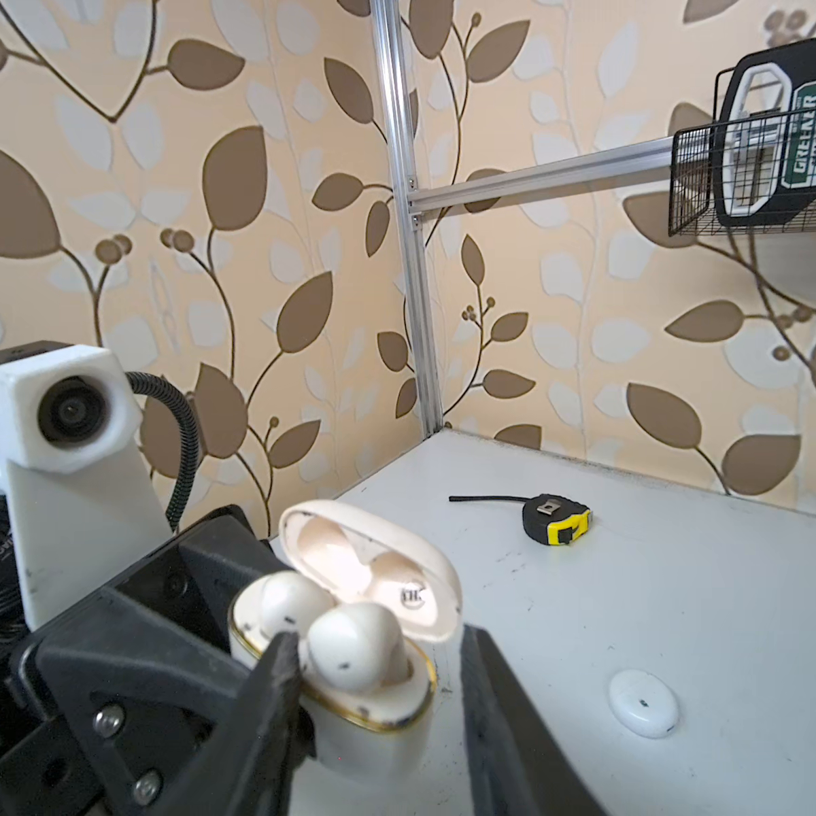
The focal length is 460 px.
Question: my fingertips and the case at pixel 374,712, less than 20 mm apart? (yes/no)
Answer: Yes.

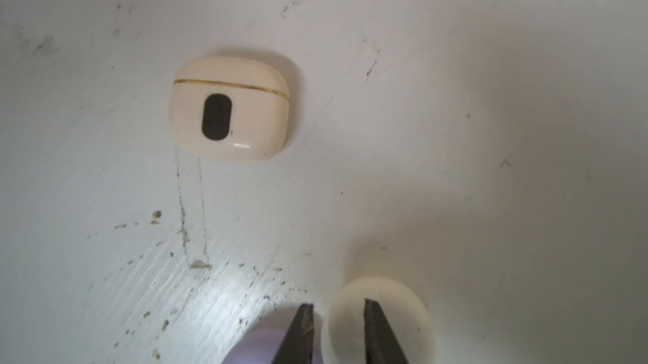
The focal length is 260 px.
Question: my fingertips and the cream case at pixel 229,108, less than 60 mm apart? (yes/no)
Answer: No.

